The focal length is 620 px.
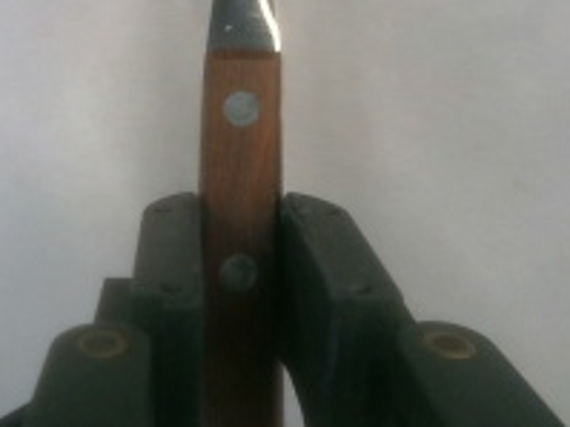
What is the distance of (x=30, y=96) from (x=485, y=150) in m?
0.11

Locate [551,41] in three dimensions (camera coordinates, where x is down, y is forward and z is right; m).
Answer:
(-0.041, 0.158, 0.062)

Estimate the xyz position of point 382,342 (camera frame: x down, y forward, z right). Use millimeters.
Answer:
(14, 72, 10)

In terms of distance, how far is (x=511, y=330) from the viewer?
0.15 meters

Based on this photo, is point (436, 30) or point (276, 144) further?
point (436, 30)

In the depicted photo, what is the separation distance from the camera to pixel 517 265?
153mm

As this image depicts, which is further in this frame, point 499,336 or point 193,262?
point 499,336

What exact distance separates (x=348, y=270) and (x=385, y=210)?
75mm

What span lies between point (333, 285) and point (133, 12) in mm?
98

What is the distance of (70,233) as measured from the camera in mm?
137

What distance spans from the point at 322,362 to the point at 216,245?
0.02 meters

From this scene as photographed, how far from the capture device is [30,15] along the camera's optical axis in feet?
0.45

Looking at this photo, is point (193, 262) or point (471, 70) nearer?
point (193, 262)

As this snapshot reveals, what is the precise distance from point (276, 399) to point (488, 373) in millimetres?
32

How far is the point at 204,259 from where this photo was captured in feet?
0.28

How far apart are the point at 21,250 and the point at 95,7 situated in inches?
2.35

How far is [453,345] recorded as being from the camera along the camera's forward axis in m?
0.07

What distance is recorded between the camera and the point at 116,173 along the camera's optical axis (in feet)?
0.46

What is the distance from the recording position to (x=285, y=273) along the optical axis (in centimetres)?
9.0

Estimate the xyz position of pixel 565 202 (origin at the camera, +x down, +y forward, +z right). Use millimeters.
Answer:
(-3, 156, 64)

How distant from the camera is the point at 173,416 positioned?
0.07 meters
